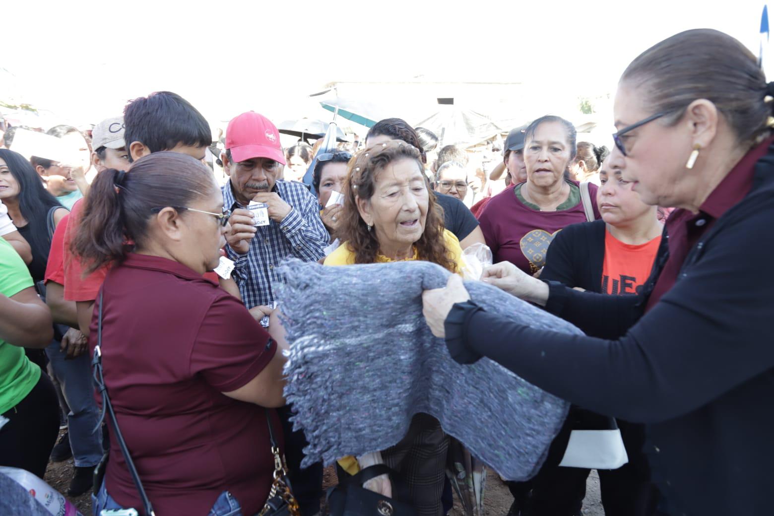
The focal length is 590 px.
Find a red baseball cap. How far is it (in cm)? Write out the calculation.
Position in the image: (253, 138)
Opposite edges: (227, 127), (284, 153)
Span in the image = √((284 − 227)² + (153 − 127)²) = 63 px
Actual span ≈ 19.0 cm
Distance = focal length × actual span / span in the image = 590 × 19.0 / 63 = 177.9 cm
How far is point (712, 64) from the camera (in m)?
0.842
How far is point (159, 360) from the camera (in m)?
1.037
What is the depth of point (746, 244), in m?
0.773
